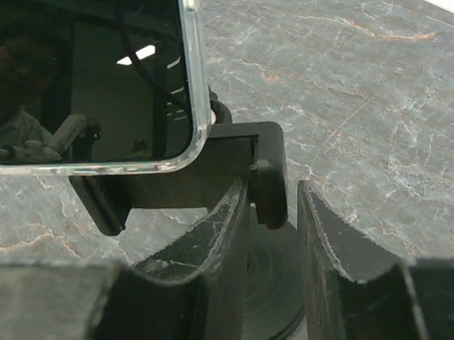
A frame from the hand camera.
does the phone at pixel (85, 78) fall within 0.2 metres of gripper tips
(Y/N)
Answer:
Y.
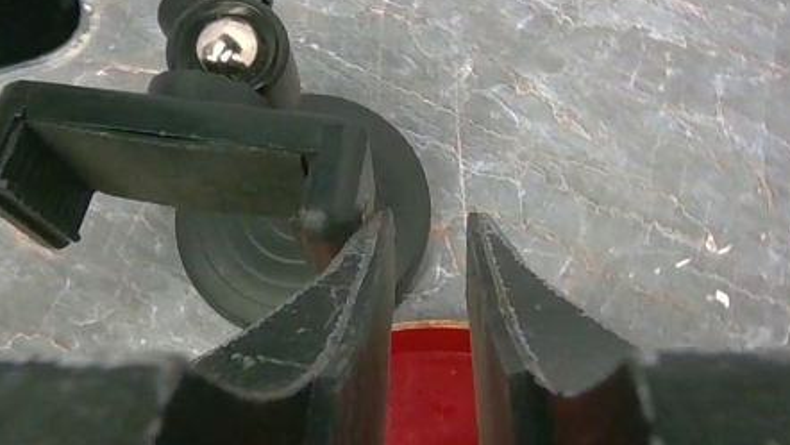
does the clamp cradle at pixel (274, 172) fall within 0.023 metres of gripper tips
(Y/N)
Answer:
N.
